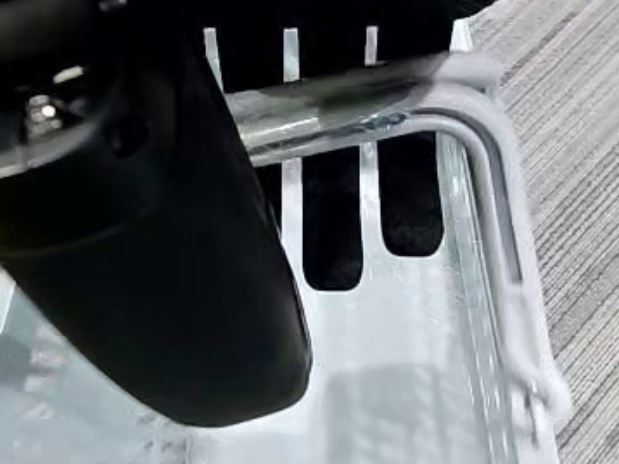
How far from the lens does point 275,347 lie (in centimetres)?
8.6

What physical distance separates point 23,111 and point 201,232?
24 mm

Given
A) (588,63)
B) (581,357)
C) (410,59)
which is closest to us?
(410,59)

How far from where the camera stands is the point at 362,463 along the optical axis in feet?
1.604

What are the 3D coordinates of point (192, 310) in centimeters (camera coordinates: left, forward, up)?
(1.6, 7.2, -1.1)

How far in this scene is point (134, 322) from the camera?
71 millimetres

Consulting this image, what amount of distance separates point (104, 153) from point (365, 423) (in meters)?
0.490

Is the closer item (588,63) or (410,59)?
(410,59)

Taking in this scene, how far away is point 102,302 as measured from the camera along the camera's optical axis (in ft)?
0.218

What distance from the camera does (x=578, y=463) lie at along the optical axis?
56.1cm

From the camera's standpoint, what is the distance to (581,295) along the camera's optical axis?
61.6 centimetres

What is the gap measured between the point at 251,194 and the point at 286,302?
0.070ft

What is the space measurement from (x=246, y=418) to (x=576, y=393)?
0.582 metres

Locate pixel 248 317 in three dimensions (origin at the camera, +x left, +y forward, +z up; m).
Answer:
(0.009, 0.078, -0.012)

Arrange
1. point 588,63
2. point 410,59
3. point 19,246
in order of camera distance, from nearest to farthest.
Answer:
point 19,246, point 410,59, point 588,63

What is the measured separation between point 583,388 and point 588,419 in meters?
0.030

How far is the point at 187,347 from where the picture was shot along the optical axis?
3.01 inches

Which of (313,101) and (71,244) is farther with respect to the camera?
(313,101)

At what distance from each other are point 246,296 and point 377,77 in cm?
5.0

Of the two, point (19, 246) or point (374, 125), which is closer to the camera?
point (19, 246)

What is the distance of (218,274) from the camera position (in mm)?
70

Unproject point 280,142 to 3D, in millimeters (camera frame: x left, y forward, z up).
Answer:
(6, 102, 18)

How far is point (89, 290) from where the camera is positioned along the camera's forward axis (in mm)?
64
